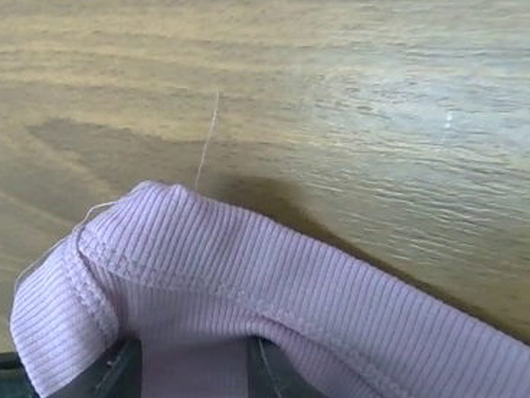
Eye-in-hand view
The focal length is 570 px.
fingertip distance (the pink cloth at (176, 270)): 30 mm
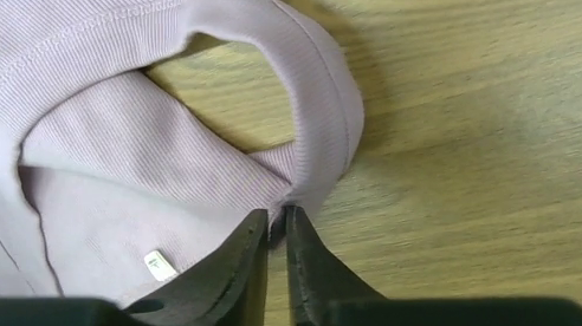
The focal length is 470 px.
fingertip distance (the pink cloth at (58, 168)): 137 mm
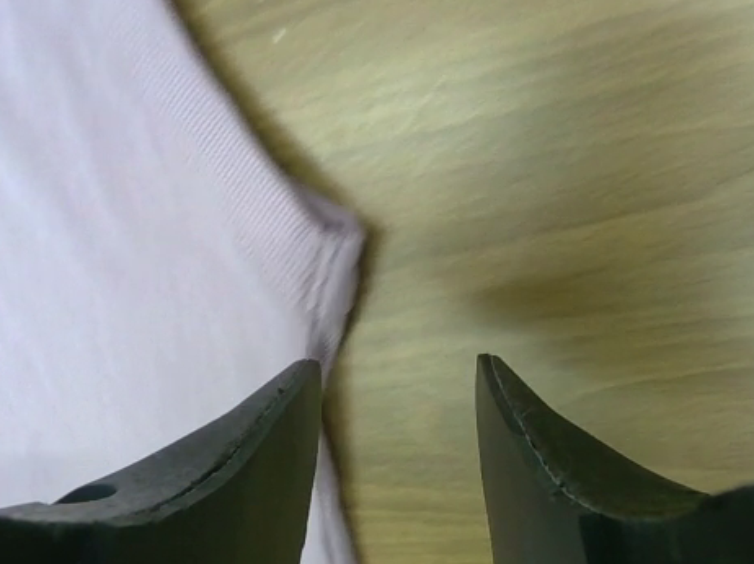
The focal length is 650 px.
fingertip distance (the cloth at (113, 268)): 126 mm
